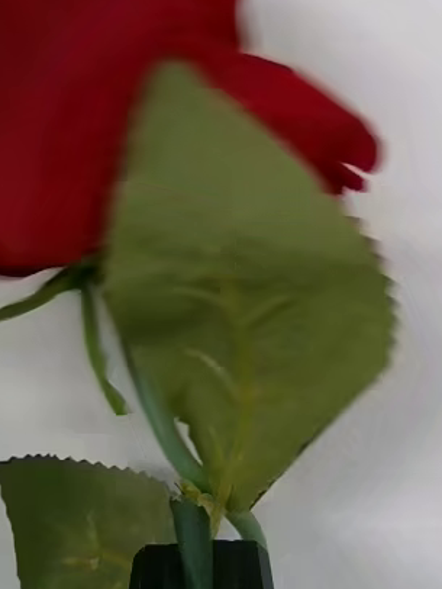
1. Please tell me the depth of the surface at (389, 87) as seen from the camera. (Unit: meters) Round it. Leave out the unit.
0.12
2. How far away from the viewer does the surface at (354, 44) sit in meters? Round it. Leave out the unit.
0.12
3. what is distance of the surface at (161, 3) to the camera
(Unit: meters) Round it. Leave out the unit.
0.12
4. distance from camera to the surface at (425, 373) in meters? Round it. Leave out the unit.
0.13
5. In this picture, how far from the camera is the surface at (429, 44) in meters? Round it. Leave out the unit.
0.12
